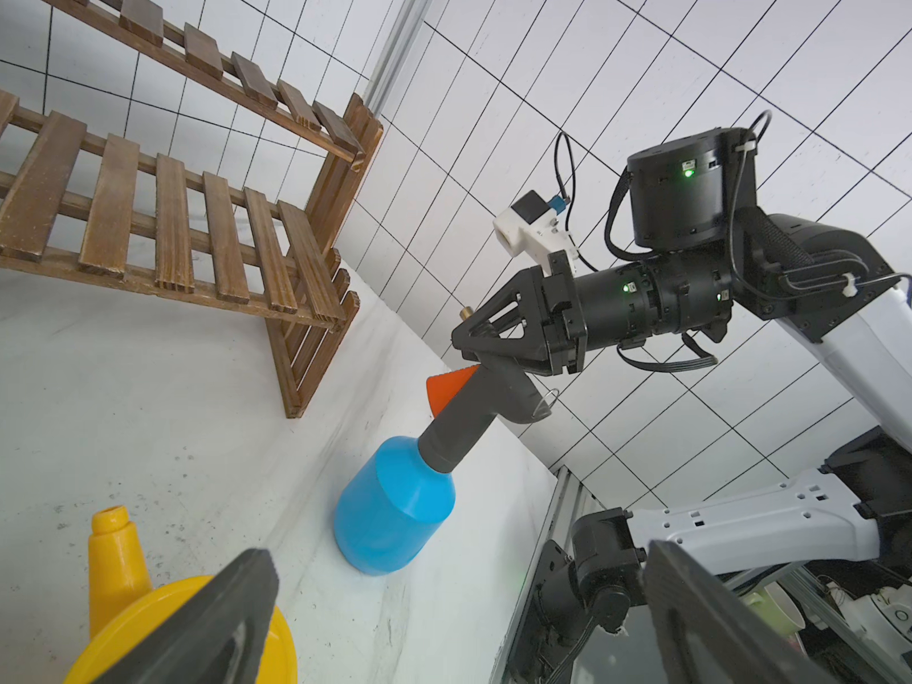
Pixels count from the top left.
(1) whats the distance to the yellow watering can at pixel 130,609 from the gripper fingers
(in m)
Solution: 0.183 metres.
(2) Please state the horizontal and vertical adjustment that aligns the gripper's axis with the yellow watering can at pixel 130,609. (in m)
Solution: Left by 0.147 metres; down by 0.099 metres.
